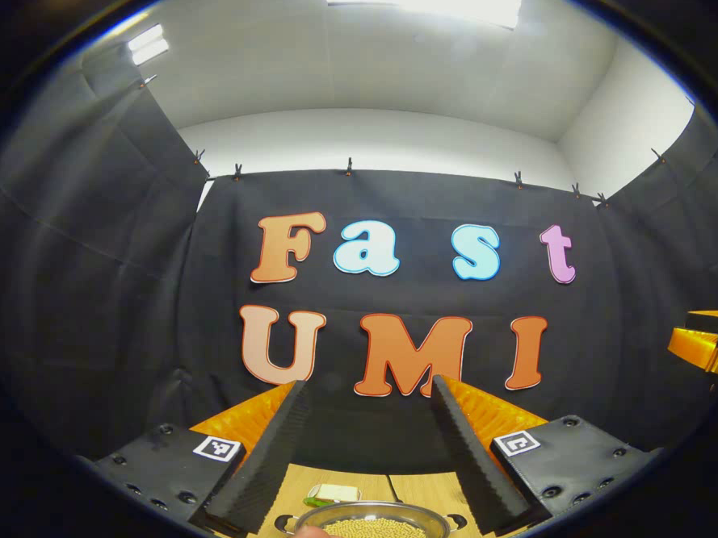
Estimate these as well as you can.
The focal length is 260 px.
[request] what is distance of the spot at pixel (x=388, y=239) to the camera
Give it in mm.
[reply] The spot at pixel (x=388, y=239) sits about 917 millimeters away.
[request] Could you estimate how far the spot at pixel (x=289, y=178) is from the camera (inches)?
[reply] 41.2 inches, roughly.
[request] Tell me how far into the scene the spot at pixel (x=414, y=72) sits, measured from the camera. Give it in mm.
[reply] The spot at pixel (x=414, y=72) sits about 1350 millimeters away.
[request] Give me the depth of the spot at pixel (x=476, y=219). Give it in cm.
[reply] The depth is 92.3 centimeters.
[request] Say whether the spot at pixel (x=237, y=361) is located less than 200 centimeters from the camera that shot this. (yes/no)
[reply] yes
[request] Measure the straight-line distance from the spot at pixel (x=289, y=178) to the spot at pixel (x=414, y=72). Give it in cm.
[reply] Around 143.6 centimeters, point to point.
